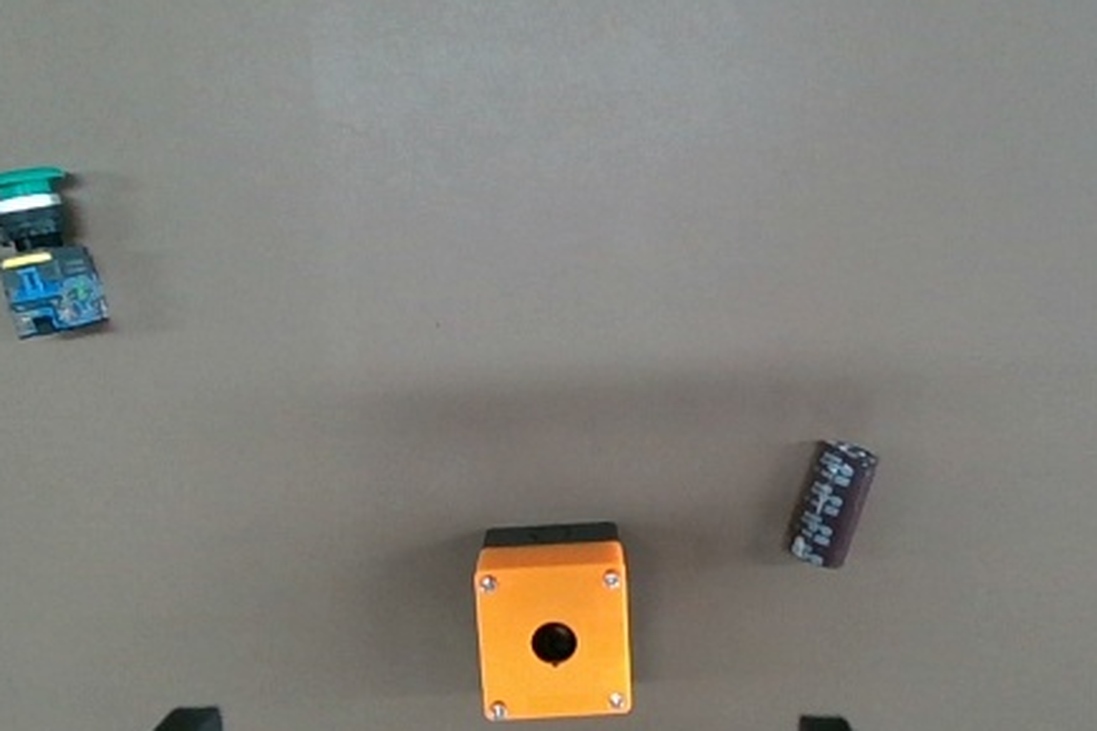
Guess how far the orange box is from the lens.
About 18.4 in
Let me know whether the orange box exceeds 4.7 in in width.
Nope
